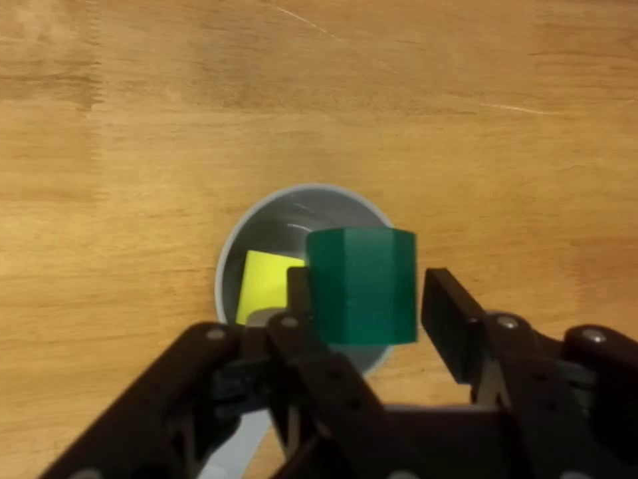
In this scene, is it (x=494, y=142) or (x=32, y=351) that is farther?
(x=494, y=142)

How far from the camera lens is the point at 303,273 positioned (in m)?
0.158

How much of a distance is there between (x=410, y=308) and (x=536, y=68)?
0.756ft

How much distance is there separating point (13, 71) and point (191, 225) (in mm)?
111

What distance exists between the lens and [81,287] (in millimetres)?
227

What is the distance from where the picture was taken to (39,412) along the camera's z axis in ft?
0.716

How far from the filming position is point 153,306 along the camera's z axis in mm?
237

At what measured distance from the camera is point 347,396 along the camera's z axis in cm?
9.1

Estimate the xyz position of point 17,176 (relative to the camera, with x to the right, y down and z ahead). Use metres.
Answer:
(-0.142, -0.030, 0.220)

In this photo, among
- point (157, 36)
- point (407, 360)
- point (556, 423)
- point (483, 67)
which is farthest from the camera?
point (483, 67)

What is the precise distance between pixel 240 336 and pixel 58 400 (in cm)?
15.1

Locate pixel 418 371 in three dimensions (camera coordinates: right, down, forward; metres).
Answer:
(0.056, 0.075, 0.283)

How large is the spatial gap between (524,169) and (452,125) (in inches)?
2.17

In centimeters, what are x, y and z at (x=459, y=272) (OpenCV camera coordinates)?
(8.2, 1.9, 29.4)

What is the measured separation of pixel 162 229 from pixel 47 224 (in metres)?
0.053

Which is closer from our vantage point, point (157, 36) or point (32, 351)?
point (32, 351)

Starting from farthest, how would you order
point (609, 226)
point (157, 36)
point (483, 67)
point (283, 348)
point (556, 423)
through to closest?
point (609, 226) → point (483, 67) → point (157, 36) → point (283, 348) → point (556, 423)

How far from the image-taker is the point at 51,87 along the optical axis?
22.6 centimetres

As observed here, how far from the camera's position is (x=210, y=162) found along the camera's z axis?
250 millimetres

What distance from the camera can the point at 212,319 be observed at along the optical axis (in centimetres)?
24.7

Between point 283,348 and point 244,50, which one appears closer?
point 283,348

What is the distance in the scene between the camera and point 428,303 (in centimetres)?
16.7

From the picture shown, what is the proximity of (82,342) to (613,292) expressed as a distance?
1.048 ft
